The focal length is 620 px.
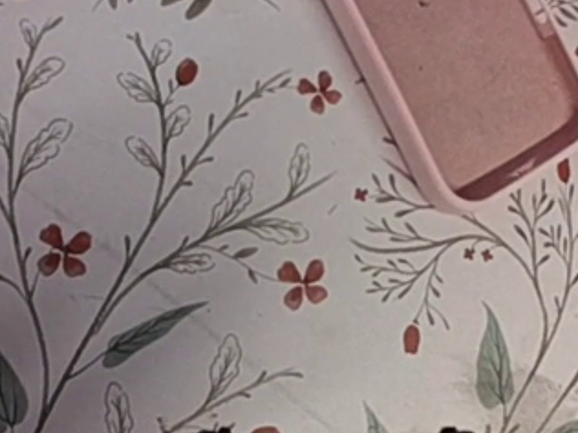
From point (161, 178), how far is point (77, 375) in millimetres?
54

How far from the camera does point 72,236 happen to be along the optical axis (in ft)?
0.489

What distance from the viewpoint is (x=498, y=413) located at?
0.584 feet

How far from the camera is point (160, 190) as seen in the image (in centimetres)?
15.8

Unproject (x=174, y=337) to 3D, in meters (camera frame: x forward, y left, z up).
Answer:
(0.153, 0.029, -0.030)

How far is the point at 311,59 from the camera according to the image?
177mm

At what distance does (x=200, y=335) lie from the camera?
15.5 centimetres

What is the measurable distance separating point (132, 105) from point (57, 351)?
66 mm

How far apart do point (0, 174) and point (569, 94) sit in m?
0.183

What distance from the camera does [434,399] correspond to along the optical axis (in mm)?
172

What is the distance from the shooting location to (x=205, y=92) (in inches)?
6.50

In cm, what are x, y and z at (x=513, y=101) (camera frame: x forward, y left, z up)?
(19.3, -7.4, 3.7)

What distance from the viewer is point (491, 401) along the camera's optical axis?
17.8 cm

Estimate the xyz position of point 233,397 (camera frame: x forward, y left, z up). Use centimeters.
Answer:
(15.5, 1.5, -4.6)

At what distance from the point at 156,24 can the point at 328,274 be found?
0.083m

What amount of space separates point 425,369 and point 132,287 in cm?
8.4

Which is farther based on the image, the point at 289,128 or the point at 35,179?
the point at 289,128

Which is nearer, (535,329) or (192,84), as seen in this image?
(192,84)

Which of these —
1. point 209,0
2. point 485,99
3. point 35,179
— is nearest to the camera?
point 35,179

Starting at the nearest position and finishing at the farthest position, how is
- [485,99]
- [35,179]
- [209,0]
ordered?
[35,179], [209,0], [485,99]

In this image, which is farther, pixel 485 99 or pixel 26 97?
pixel 485 99

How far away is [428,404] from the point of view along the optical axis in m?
0.172

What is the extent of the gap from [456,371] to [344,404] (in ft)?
0.118
